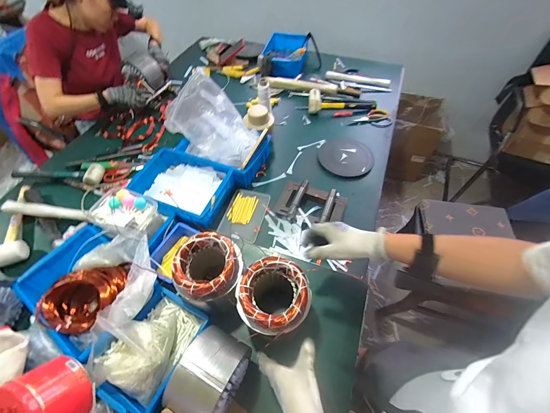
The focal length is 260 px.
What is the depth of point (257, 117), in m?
0.91
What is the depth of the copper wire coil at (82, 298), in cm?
59.9
